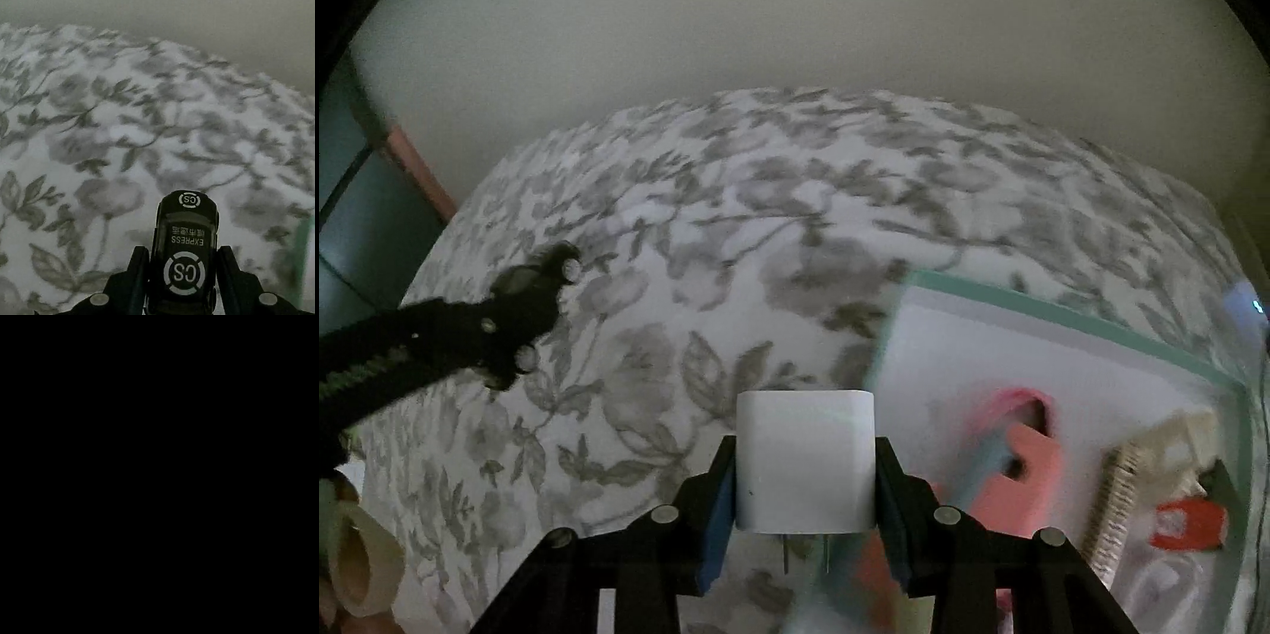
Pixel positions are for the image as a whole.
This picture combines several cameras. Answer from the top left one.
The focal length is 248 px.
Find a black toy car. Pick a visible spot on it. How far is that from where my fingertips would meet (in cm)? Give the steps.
Where the fingertips would meet: at (179, 254), depth ≈ 13.1 cm
Black toy car: at (183, 260), depth ≈ 10.5 cm
Ahead = object depth - fingertip depth = 10.5 - 13.1 = -2.6 cm
Right of the fingertips ≈ 0.2 cm
Down from the fingertips ≈ -0.4 cm
Straight-line distance = √(ahead² + right² + down²) = √((-2.6)² + 0.2² + (-0.4)²) = 2.6 cm
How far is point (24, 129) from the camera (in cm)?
25.7
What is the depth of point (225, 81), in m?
0.367
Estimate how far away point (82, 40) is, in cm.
36.4
